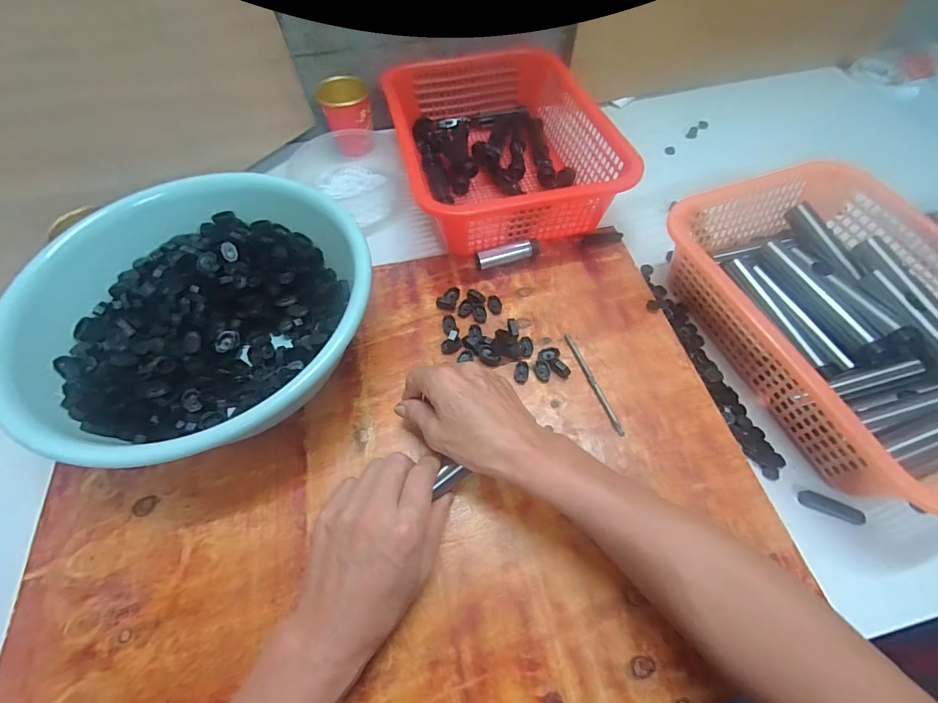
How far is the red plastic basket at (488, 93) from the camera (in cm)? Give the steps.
Edge pixels: (409, 190), (635, 148)
Real size across the line of sight ≈ 30.4 cm
Size in pixels = √((635 − 409)² + (190 − 148)²) = 230 px
Focal length ≈ 410 px
Depth = focal length × real size ÷ size in pixels = 410 × 30.4 ÷ 230 = 54.2 cm
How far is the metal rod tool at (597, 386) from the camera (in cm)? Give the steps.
Edge pixels: (565, 333), (622, 436)
Real size across the line of sight ≈ 11.6 cm
Size in pixels = √((622 − 565)² + (436 − 333)²) = 118 px
Depth = focal length × real size ÷ size in pixels = 410 × 11.6 ÷ 118 = 40.3 cm
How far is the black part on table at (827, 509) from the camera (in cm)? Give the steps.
Edge pixels: (796, 494), (866, 520)
Real size across the line of sight ≈ 6.4 cm
Size in pixels = √((866 − 796)² + (520 − 494)²) = 75 px
Depth = focal length × real size ÷ size in pixels = 410 × 6.4 ÷ 75 = 35.0 cm
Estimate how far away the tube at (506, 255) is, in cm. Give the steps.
Edge pixels: (476, 262), (538, 247)
Real size across the line of sight ≈ 7.6 cm
Size in pixels = √((538 − 476)² + (262 − 247)²) = 64 px
Depth = focal length × real size ÷ size in pixels = 410 × 7.6 ÷ 64 = 48.7 cm
